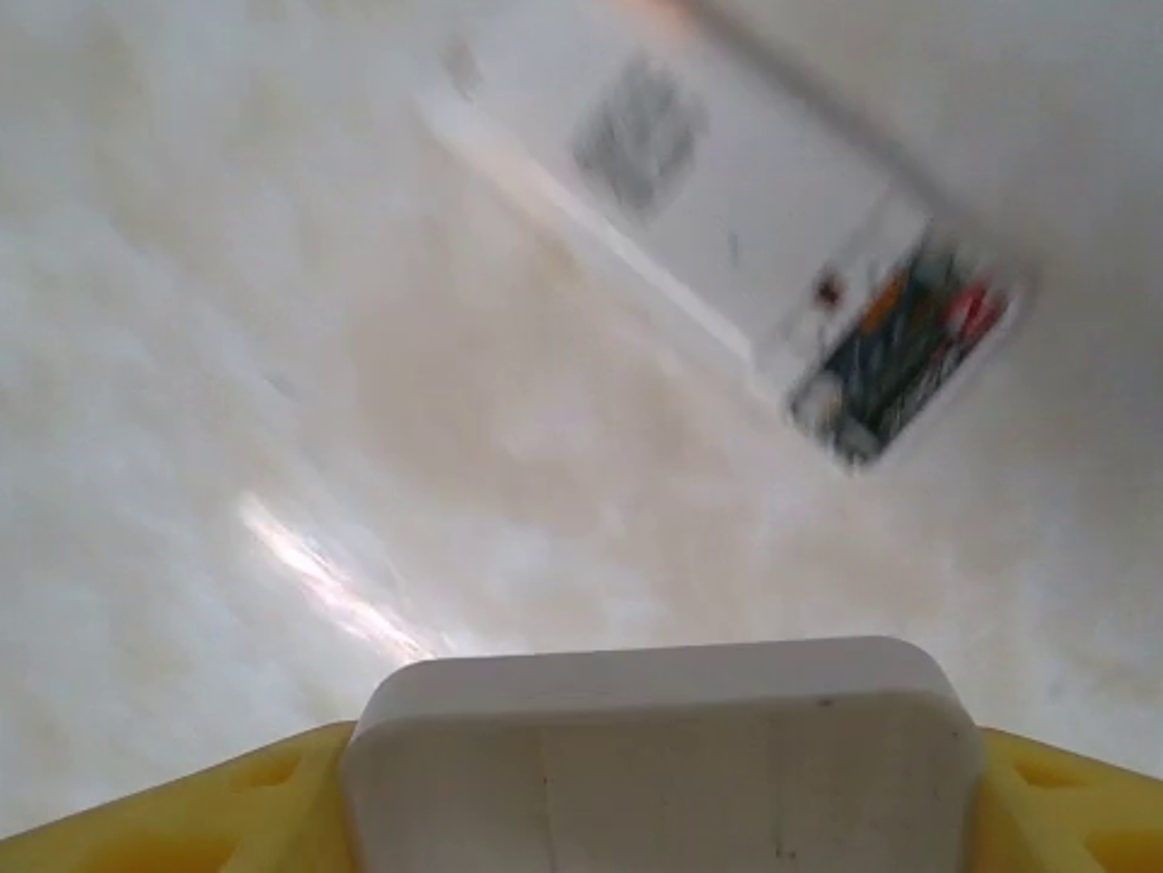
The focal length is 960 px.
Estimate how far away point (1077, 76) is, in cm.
19.9
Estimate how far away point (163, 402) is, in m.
0.230
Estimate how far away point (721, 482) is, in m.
0.211
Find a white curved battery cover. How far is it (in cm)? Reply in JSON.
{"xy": [656, 784], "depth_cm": 8.5}
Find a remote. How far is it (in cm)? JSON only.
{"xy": [699, 218], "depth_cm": 19.3}
